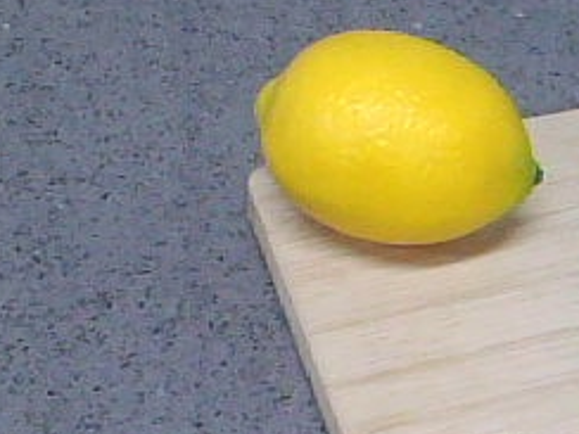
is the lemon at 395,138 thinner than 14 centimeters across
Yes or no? Yes
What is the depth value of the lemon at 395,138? 34.3 centimeters
